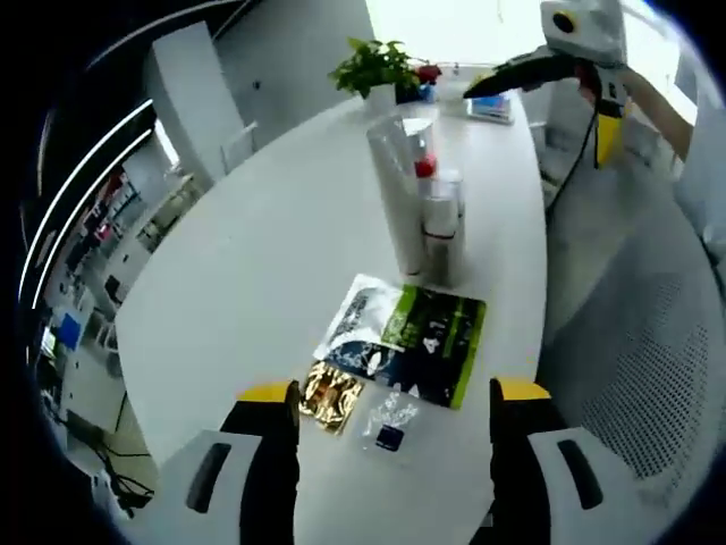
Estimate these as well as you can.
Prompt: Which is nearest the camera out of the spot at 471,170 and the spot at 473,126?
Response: The nearer one is the spot at 471,170.

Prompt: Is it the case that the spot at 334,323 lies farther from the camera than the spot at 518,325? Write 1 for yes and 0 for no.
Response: 1

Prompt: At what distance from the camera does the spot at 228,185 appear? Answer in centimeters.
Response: The depth is 74.0 cm.

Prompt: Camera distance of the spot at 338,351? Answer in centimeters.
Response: Somewhere near 24.9 cm.

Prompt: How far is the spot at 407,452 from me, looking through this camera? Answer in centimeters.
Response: Close to 17.4 cm.

